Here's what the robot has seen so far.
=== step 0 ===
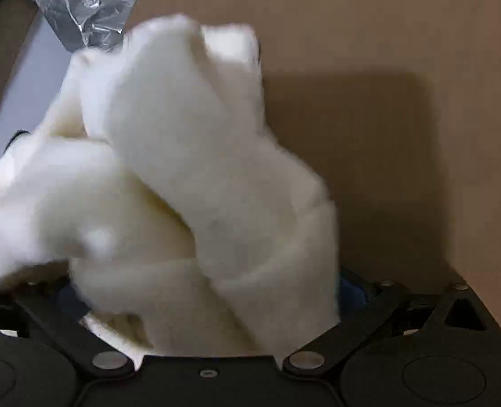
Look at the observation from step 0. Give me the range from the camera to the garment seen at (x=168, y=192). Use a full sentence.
The estimated depth of the garment seen at (x=168, y=192) from the camera is 87 millimetres.
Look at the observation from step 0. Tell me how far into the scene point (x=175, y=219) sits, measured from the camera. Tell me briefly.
The z-distance from the camera to point (x=175, y=219) is 92 millimetres.
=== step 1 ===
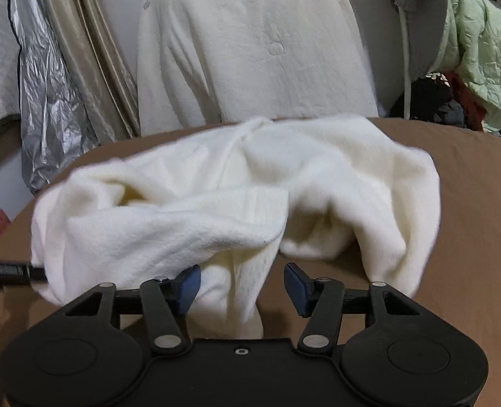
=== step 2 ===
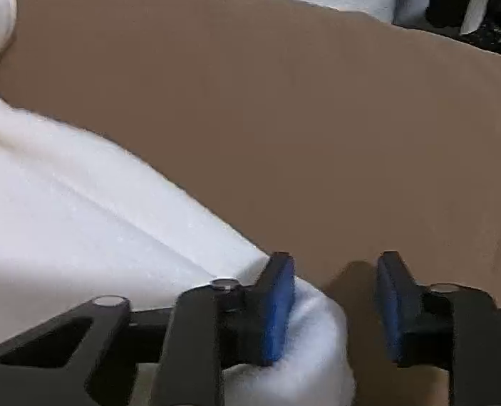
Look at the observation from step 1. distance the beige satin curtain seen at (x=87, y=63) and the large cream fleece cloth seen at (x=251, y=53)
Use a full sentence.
The large cream fleece cloth seen at (x=251, y=53) lies at a distance from the beige satin curtain seen at (x=87, y=63) of about 905 millimetres.
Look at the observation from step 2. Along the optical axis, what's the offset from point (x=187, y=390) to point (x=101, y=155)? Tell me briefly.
The extra depth of point (x=101, y=155) over point (x=187, y=390) is 82 millimetres.
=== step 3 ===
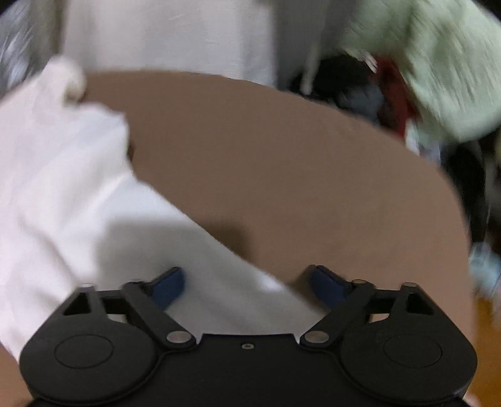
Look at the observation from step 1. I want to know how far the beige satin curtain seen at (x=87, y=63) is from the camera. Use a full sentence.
The z-distance from the camera to the beige satin curtain seen at (x=87, y=63) is 947 millimetres.
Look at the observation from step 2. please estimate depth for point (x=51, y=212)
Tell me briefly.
The z-distance from the camera to point (x=51, y=212) is 137 millimetres.
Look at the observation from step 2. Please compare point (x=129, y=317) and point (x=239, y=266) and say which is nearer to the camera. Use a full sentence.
Out of point (x=129, y=317) and point (x=239, y=266), closest to the camera is point (x=129, y=317).
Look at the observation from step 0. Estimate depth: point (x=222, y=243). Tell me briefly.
Point (x=222, y=243) appears at a camera distance of 89 millimetres.
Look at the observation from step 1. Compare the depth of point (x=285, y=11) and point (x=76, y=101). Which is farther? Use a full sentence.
Of the two, point (x=285, y=11) and point (x=76, y=101), the farther is point (x=76, y=101).
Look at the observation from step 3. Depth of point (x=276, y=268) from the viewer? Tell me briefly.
Point (x=276, y=268) appears at a camera distance of 149 millimetres.
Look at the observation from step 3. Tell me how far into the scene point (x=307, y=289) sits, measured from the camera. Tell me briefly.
The camera sees point (x=307, y=289) at a depth of 142 millimetres.
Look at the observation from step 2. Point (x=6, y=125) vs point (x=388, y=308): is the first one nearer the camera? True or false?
False.
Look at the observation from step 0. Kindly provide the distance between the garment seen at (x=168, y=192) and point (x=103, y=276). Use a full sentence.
The estimated distance from point (x=103, y=276) to the garment seen at (x=168, y=192) is 30 millimetres.
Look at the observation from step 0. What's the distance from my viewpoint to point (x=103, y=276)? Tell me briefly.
The camera depth at point (x=103, y=276) is 85 millimetres.
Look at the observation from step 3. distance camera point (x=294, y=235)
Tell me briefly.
The depth of point (x=294, y=235) is 165 millimetres.
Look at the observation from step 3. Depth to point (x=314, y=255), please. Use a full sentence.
From the look of it, point (x=314, y=255) is 156 millimetres from the camera.
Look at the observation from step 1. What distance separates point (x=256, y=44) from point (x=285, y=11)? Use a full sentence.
The real-world distance between point (x=256, y=44) and point (x=285, y=11) is approximately 144 millimetres.
